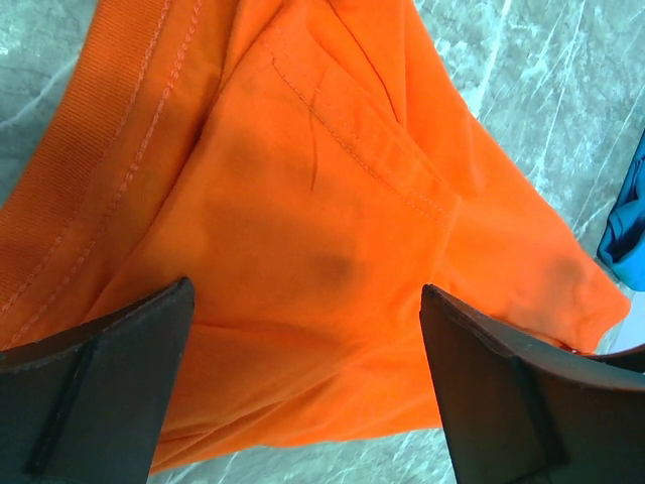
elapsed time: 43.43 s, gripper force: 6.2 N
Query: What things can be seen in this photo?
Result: Gripper fingers, a garment, a blue item, a marbled surface
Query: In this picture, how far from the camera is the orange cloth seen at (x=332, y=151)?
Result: 0.169 m
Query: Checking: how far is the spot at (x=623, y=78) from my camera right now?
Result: 0.373 m
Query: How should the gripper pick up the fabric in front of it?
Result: Pinch a raised fold of the fabric gently and lift it slowly so it doesn't slip or snag.
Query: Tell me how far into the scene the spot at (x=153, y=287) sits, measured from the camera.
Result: 0.135 m
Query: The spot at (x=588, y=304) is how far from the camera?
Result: 0.442 m
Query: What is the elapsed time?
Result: 43.43 s
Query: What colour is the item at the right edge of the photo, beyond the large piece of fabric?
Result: It is blue.
